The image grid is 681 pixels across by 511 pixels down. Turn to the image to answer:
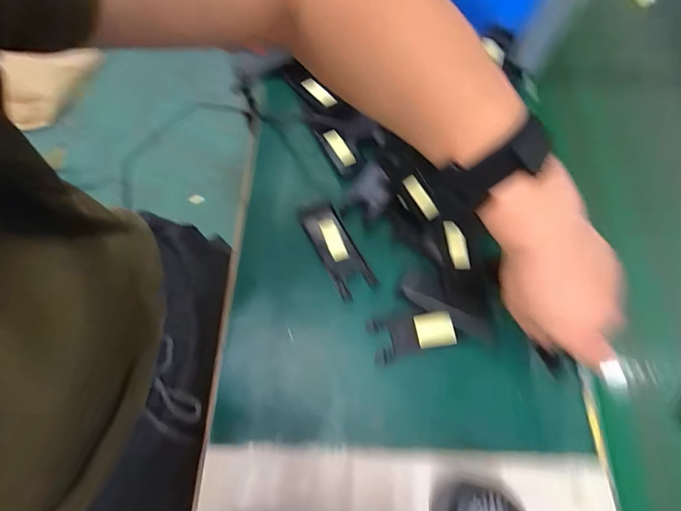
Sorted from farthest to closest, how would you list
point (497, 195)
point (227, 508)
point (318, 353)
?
1. point (318, 353)
2. point (227, 508)
3. point (497, 195)

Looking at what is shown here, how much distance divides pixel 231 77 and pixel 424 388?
41.8cm

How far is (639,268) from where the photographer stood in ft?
2.006

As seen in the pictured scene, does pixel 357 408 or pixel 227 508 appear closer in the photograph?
pixel 227 508

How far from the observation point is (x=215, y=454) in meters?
0.303

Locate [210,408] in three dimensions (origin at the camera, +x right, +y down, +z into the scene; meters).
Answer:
(-0.113, 0.133, 0.326)

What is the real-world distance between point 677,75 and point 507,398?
53.4cm

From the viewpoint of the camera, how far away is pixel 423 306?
0.349 m

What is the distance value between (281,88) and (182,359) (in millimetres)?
323

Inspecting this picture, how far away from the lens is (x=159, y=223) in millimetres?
417

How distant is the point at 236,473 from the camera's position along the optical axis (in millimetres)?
302

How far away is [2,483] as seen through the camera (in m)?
0.176

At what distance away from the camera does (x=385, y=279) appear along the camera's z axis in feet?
1.193

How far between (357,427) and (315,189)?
0.241m

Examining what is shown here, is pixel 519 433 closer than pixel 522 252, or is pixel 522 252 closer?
pixel 522 252

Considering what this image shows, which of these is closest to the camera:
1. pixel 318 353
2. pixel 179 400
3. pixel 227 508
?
pixel 227 508

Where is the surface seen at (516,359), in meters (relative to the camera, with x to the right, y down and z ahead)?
(0.161, 0.095, 0.344)

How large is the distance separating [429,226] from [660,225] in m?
0.427

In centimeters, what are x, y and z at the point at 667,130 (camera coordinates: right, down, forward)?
(40.8, -15.6, 46.9)

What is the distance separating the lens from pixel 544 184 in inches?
8.02

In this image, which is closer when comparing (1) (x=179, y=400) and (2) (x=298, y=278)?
(1) (x=179, y=400)

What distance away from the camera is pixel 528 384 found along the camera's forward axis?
13.45 inches

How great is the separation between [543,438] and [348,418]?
17.3 centimetres
